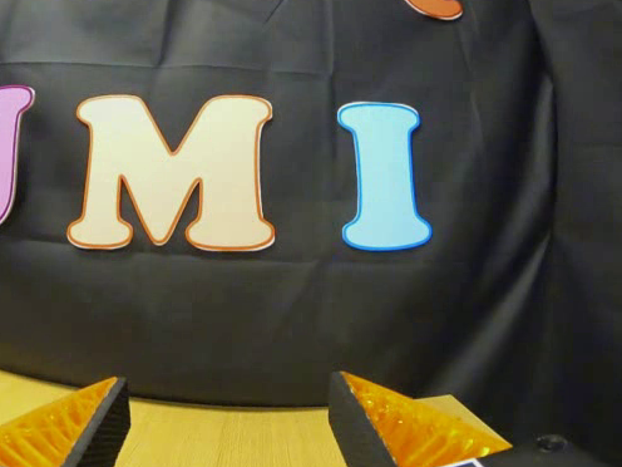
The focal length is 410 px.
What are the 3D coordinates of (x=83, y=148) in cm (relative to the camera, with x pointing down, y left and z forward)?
(-16.9, 40.1, 62.0)

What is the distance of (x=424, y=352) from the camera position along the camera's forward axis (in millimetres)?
775

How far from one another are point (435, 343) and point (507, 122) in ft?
1.82

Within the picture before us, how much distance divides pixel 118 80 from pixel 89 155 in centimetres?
17.1

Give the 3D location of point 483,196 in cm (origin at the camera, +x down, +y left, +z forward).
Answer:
(-7.8, -36.1, 78.1)

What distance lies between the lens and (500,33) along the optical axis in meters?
0.83

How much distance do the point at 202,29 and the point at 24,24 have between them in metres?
0.41

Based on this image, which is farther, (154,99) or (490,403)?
(490,403)

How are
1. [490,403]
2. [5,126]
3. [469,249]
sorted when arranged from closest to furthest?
[5,126] → [469,249] → [490,403]

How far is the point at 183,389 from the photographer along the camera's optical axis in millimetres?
687

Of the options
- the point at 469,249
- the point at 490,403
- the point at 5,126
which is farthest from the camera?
the point at 490,403

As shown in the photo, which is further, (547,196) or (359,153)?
(547,196)

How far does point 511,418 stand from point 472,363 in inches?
11.59

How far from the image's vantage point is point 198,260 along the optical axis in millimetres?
673

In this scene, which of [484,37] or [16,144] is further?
[484,37]

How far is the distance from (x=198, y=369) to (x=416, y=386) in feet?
1.48

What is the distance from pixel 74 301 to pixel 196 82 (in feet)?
1.69

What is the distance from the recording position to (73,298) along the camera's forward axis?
62.4cm

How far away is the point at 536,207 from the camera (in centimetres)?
82.6

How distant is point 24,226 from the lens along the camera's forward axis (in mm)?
593

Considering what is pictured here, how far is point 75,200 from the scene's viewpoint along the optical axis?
61.7 centimetres

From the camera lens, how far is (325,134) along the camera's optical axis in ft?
2.39

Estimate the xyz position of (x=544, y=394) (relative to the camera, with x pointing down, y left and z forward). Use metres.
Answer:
(0.451, -0.596, 0.798)
